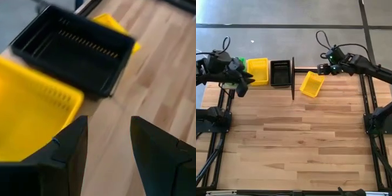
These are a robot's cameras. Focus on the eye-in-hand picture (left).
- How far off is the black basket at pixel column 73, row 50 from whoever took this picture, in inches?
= 13.6
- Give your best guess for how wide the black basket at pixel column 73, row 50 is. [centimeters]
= 16.2
